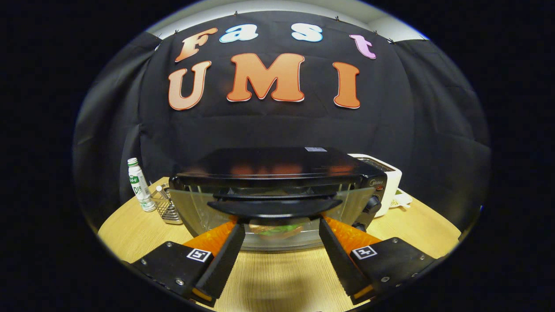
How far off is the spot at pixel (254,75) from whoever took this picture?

Roughly 556 mm.

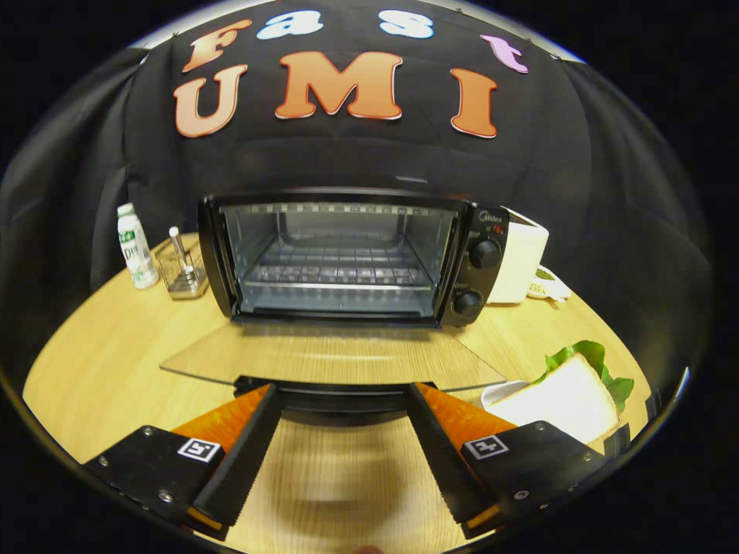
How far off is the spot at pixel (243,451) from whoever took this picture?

Roughly 66 mm.

